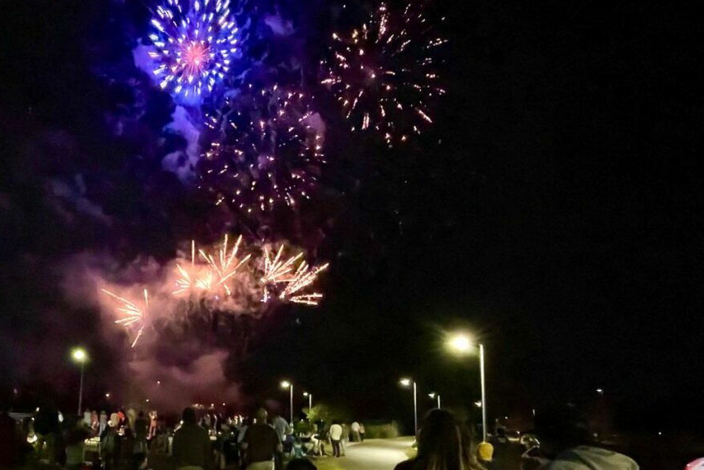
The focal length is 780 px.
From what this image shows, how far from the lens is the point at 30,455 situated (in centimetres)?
1972

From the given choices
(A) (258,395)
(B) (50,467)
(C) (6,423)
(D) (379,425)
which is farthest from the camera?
(A) (258,395)

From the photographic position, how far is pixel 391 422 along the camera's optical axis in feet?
174

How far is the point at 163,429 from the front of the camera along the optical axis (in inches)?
1055

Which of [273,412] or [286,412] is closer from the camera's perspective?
[273,412]

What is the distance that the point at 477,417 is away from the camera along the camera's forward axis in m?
52.0

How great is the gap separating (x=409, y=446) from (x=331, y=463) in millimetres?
11589

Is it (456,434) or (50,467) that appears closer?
(456,434)

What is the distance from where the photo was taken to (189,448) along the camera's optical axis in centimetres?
1025

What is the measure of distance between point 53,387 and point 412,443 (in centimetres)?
2760

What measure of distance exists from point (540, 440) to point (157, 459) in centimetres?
1923

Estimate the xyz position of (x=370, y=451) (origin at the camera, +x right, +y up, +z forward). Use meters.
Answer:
(0.74, -8.86, 31.87)

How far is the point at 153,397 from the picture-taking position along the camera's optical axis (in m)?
53.2

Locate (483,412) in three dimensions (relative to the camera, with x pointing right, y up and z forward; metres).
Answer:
(2.86, -3.87, 17.00)

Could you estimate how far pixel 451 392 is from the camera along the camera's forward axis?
201 feet

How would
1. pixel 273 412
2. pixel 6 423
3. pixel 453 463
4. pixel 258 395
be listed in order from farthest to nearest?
1. pixel 258 395
2. pixel 273 412
3. pixel 6 423
4. pixel 453 463

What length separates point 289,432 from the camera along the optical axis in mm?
23748

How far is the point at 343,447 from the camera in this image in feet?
102

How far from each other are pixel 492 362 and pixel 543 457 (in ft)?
219

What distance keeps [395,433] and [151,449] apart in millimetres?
28824

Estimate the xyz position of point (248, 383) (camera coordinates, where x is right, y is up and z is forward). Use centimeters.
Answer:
(-836, -1195, 6304)

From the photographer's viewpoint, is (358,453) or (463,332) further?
(358,453)

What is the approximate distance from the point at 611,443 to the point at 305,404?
57.3m
